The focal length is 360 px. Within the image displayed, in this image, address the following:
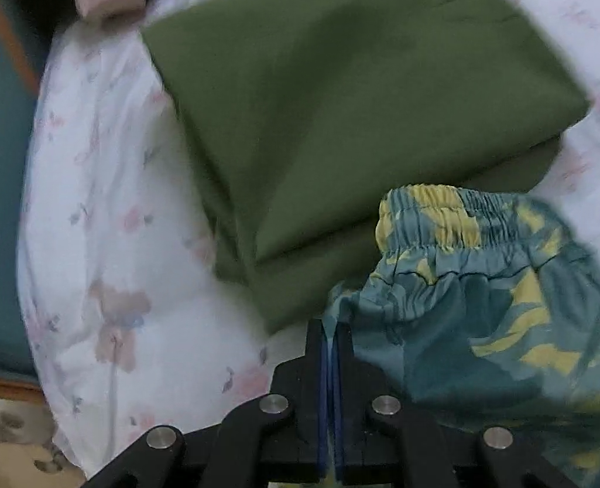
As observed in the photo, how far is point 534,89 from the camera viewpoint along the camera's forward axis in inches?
6.66

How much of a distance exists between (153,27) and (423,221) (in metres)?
0.199

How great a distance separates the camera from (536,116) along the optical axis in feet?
0.549

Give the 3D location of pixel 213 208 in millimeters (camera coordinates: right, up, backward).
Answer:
(-49, 20, -200)

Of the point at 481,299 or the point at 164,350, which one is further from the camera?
the point at 164,350

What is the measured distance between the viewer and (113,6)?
13.14 inches

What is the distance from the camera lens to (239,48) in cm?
18.2

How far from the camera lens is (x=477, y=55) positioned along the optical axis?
0.583ft

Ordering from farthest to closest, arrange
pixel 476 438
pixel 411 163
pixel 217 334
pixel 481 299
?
pixel 217 334 > pixel 411 163 > pixel 481 299 > pixel 476 438

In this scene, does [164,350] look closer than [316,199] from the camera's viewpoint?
No

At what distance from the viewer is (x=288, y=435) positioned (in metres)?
0.071

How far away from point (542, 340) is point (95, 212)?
287mm

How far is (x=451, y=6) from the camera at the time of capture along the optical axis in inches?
7.36

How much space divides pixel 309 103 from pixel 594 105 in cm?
23.5

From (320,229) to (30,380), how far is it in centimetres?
24.4

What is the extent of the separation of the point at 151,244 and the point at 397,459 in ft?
0.700

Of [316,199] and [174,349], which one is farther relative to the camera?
[174,349]

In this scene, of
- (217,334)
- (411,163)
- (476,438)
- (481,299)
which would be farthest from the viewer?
(217,334)

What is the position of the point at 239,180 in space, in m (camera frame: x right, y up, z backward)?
(-0.032, 0.033, -0.188)

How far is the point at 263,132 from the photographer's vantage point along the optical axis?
0.186 m

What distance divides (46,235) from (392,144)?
26.2 centimetres

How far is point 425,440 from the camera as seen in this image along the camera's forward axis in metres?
0.061

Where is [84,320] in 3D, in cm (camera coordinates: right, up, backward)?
(-15.2, -5.3, -21.8)
